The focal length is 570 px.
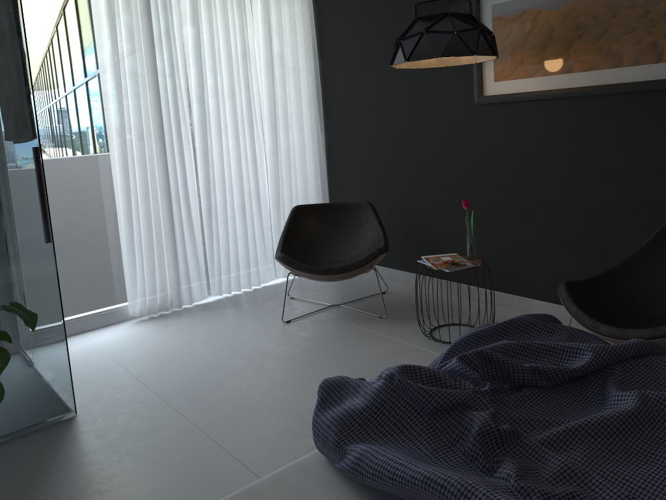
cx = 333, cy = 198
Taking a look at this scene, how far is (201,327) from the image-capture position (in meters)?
3.81

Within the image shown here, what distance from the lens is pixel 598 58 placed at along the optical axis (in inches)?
121

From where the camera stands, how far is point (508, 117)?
3.56m

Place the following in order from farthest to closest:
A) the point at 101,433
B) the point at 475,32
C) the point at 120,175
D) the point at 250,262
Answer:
1. the point at 250,262
2. the point at 120,175
3. the point at 475,32
4. the point at 101,433

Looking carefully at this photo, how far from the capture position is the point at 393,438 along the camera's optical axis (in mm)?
1343

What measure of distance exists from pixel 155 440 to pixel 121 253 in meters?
1.89

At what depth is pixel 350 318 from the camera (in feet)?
12.4

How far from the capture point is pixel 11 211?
2499 mm

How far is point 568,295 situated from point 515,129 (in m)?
1.25

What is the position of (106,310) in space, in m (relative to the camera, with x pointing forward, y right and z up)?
(3.98, -1.57, -0.77)

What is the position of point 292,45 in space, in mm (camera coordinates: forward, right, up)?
(4719, -334, 1259)

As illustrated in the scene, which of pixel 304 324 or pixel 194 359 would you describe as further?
pixel 304 324

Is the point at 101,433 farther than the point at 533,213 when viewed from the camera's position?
No

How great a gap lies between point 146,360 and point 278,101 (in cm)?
227

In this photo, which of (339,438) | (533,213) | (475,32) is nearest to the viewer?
(339,438)

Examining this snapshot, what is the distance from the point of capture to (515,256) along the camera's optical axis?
3.67 m

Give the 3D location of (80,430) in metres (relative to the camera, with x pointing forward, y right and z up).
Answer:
(2.58, -1.13, -1.04)

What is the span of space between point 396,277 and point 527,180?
142cm

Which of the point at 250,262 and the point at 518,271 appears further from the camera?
the point at 250,262

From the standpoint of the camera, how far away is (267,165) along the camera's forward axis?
4646mm

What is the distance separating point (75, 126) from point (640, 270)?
3480 mm

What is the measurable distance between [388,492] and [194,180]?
10.9ft

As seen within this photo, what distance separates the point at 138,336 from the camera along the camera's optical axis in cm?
373
